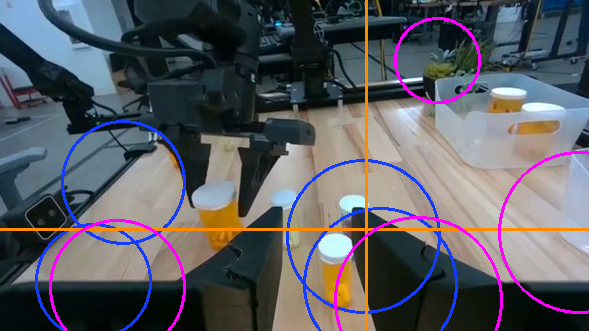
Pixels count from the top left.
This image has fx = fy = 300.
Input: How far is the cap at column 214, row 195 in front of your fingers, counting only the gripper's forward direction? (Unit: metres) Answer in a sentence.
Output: That'd be 0.178 m.
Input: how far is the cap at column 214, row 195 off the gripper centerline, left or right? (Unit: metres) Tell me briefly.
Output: 0.092 m to the left.
